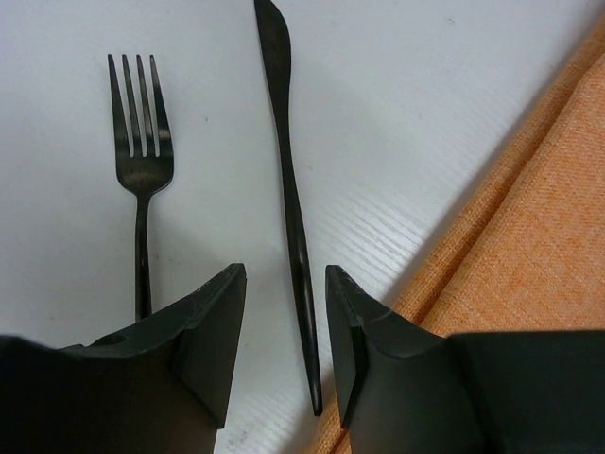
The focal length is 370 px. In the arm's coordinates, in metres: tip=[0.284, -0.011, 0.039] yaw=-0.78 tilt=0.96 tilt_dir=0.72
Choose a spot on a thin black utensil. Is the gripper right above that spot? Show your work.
Thin black utensil: at (274, 33)
Where the gripper would land: (286, 270)
Offset right in the image ≈ -0.006 m
Offset up in the image ≈ 0.117 m
Image right, in the arm's axes = (cos(yaw), sin(yaw)) = (cos(-0.78), sin(-0.78)) = (0.711, -0.703)
Image up, in the arm's axes = (-sin(yaw), cos(yaw)) = (0.703, 0.711)
Move = offset right × image right + offset up × image up = -0.006 × (0.711, -0.703) + 0.117 × (0.703, 0.711) = (0.078, 0.087) m
New position = tip + move = (0.284, -0.011) + (0.078, 0.087) = (0.362, 0.076) m
Distance to move = √(0.078² + 0.087²) = 0.117 m
Lined up (within 0.02 m)? 0.117 ≥ 0.02, so no
